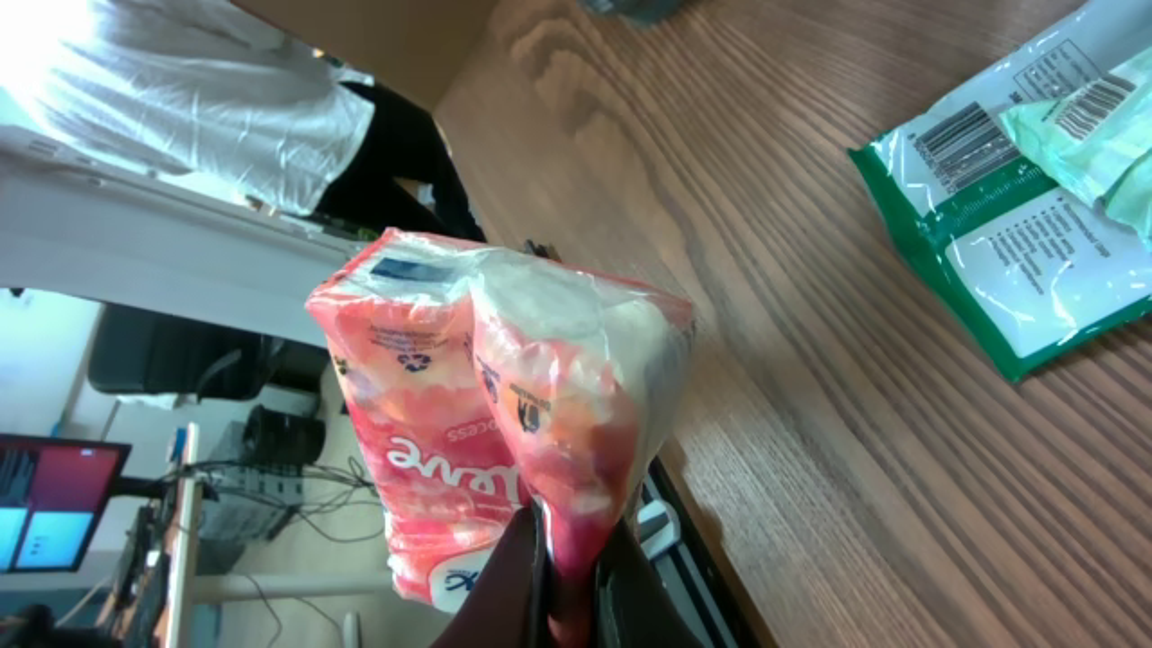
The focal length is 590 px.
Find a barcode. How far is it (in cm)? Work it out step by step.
Location: (965, 150)
Edge pixels: (948, 119), (984, 176)
Size in the image = sqrt((984 - 948)**2 + (176 - 119)**2) = 67 px
Physical size ~ 3.3 cm
Distance from the camera = focal length * physical size / size in the image = 590 * 3.3 / 67 = 29.1 cm
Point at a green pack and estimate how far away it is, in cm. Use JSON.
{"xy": [1037, 269], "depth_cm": 24.5}
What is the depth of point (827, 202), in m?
0.340
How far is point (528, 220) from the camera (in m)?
0.577
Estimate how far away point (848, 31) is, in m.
0.356
